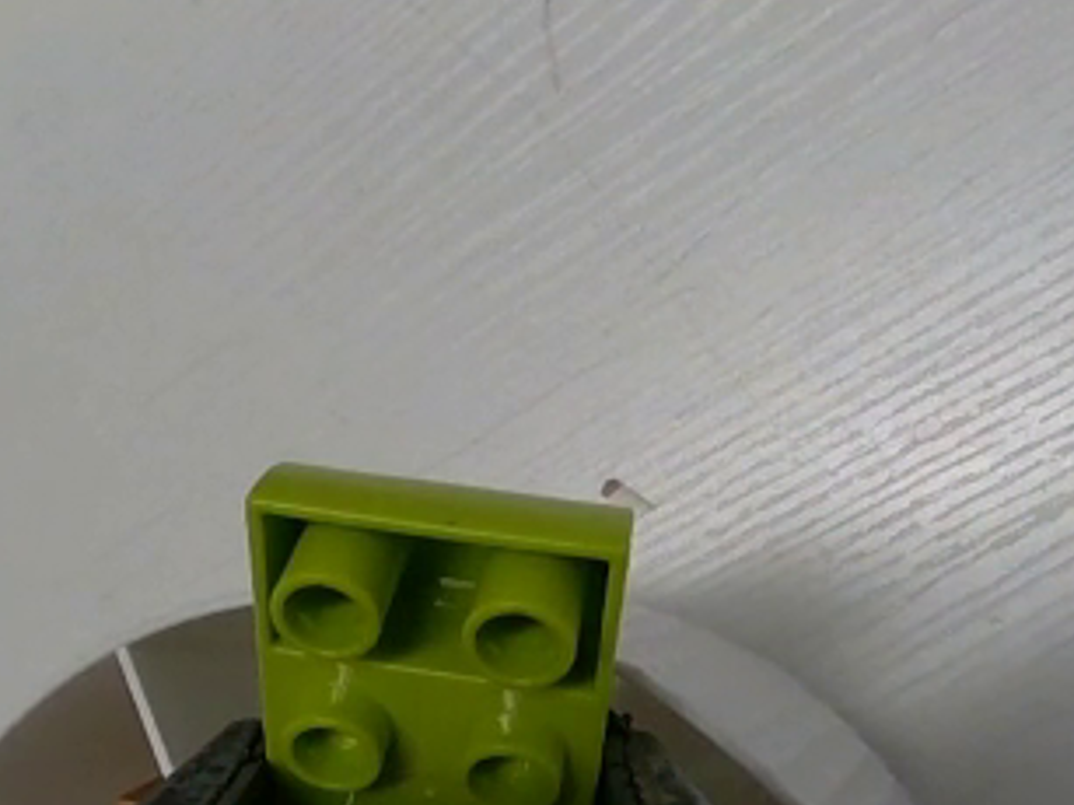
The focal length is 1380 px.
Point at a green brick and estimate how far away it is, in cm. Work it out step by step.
Location: (435, 624)
Edge pixels: (265, 679), (602, 723)
Apparent size = √((602 − 265)² + (723 − 679)²) = 340 px
Real size ≈ 3.2 cm
Distance from the camera = focal length × real size / apparent size = 1380 × 3.2 / 340 = 13.0 cm
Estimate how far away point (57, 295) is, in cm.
28.7
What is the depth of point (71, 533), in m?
0.286
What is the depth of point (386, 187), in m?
0.260
